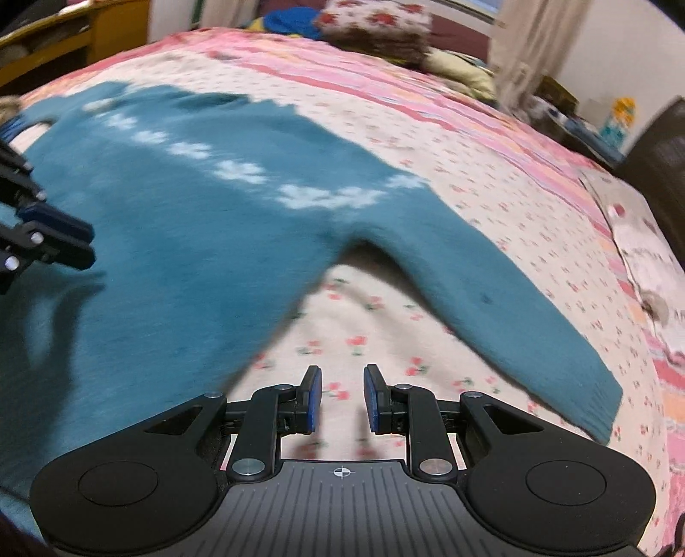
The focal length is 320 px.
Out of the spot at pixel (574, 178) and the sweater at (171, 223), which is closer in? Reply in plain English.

It looks like the sweater at (171, 223) is nearer.

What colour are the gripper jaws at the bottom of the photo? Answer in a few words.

Black and dark grey

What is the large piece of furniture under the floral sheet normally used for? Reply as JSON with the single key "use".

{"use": "sleeping"}

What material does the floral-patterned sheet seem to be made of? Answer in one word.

Fabric

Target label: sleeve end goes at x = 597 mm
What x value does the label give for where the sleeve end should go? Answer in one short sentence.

The label gives an x value of 597 mm.

